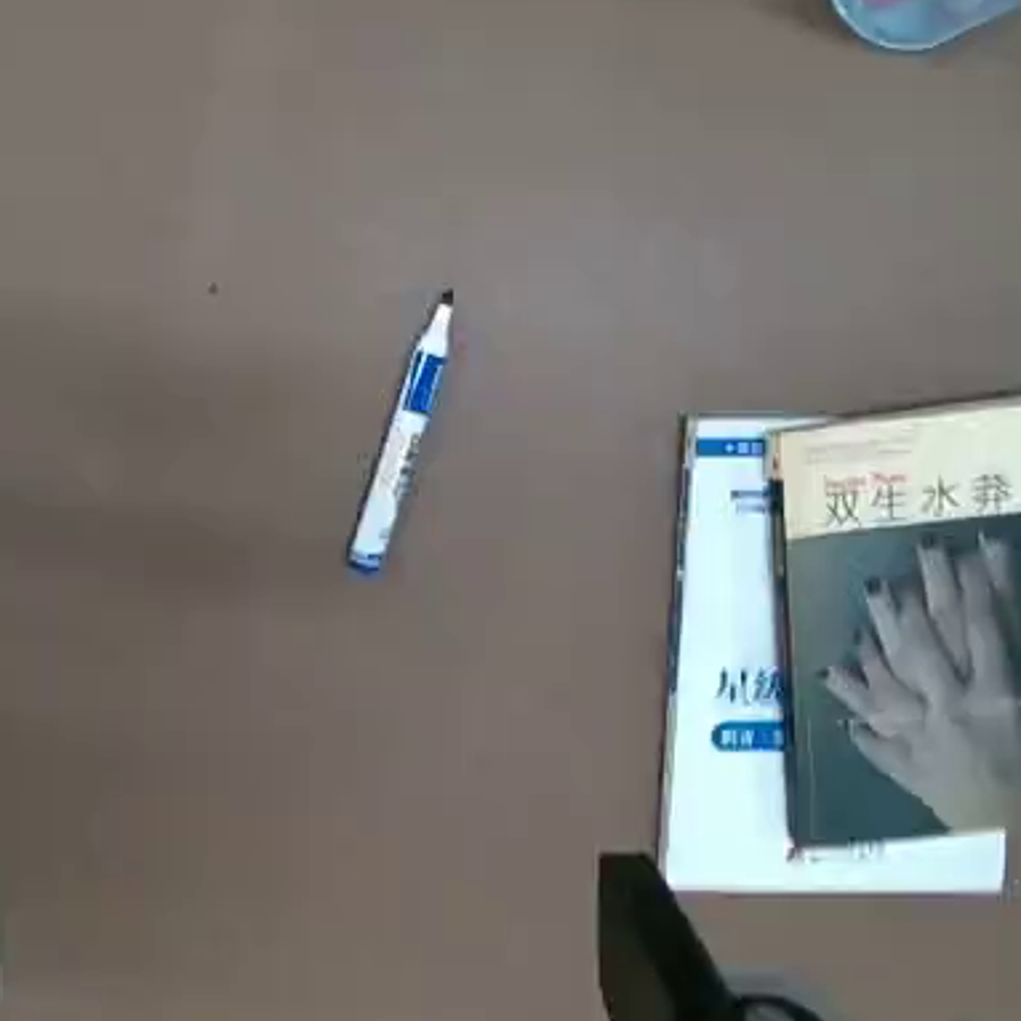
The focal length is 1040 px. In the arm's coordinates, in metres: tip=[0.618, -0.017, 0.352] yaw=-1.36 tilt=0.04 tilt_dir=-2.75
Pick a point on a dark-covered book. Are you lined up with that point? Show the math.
Dark-covered book: at (955, 617)
Spot straight below the gripper: (339, 503)
Offset right in the image ≈ 0.289 m
Offset up in the image ≈ -0.054 m
Image right, in the arm's axes = (cos(yaw), sin(yaw)) = (cos(-1.36), sin(-1.36)) = (0.209, -0.978)
Image up, in the arm's axes = (-sin(yaw), cos(yaw)) = (0.978, 0.209)
Move = offset right × image right + offset up × image up = 0.289 × (0.209, -0.978) + (-0.054) × (0.978, 0.209) = (0.008, -0.294) m
Target = tip + move = (0.618, -0.017) + (0.008, -0.294) = (0.626, -0.311) m
Distance to move = √(0.008² + (-0.294)²) = 0.294 m
Lined up (within 0.02 m)? 0.294 ≥ 0.02, so no
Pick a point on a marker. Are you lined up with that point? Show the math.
Marker: at (401, 433)
Spot straight below the gripper: (339, 503)
Offset right in the image ≈ 0.029 m
Offset up in the image ≈ 0.035 m
Image right, in the arm's axes = (cos(yaw), sin(yaw)) = (cos(-1.36), sin(-1.36)) = (0.209, -0.978)
Image up, in the arm's axes = (-sin(yaw), cos(yaw)) = (0.978, 0.209)
Move = offset right × image right + offset up × image up = 0.029 × (0.209, -0.978) + 0.035 × (0.978, 0.209) = (0.040, -0.021) m
Target = tip + move = (0.618, -0.017) + (0.040, -0.021) = (0.658, -0.038) m
Distance to move = √(0.040² + (-0.021)²) = 0.045 m
Lined up (within 0.02 m)? 0.045 ≥ 0.02, so no
